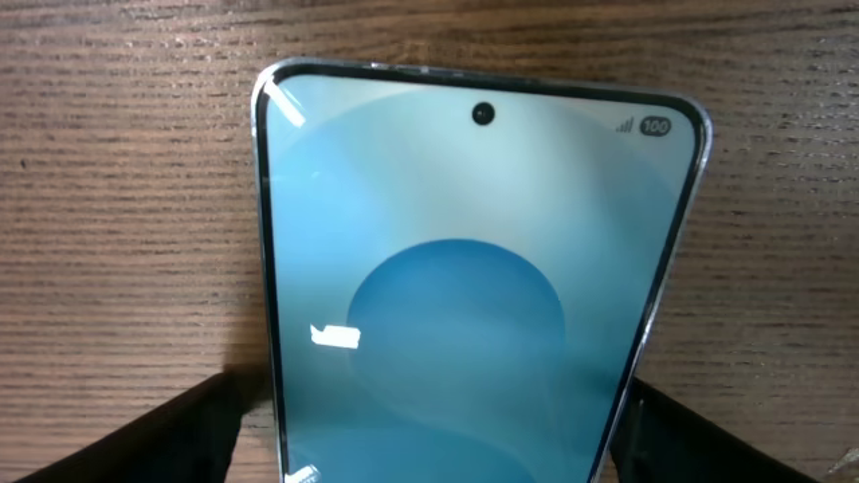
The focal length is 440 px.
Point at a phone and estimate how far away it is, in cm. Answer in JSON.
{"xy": [475, 195], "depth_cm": 7.4}
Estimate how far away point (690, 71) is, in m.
0.072
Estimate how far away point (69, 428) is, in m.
0.103
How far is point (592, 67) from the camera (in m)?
0.072
